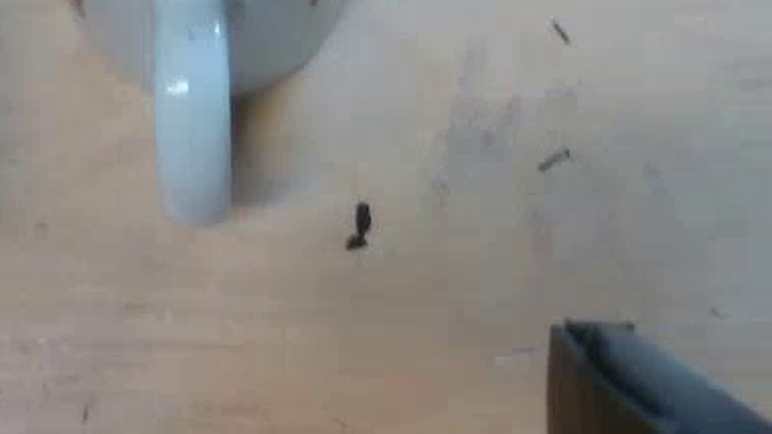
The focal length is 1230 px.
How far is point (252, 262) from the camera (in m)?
0.33
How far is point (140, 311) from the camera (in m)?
0.33
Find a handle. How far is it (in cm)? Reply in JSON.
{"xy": [191, 37], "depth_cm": 26.1}
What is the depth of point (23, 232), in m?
0.34
